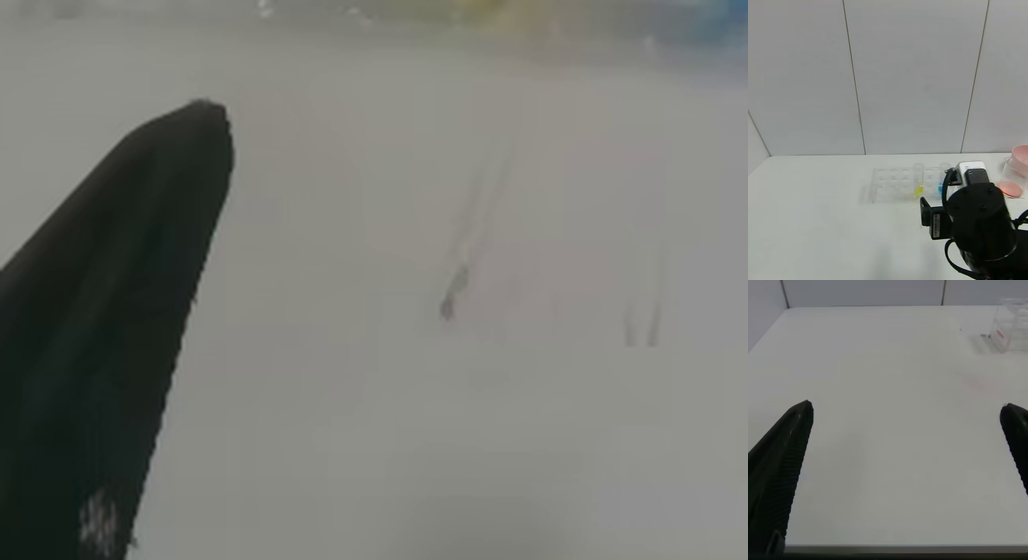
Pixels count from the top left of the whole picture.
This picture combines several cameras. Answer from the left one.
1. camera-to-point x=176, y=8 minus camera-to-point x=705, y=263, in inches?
about 2.7 inches
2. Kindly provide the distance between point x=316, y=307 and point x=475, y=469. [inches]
about 2.4 inches
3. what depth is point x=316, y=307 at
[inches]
about 11.2 inches
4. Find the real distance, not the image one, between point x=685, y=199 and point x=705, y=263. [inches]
about 0.8 inches
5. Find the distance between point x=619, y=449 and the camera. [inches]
about 9.9 inches
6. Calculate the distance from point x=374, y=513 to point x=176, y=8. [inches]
about 6.8 inches
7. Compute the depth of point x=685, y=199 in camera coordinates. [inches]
about 10.8 inches
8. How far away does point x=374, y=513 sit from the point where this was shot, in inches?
about 10.1 inches
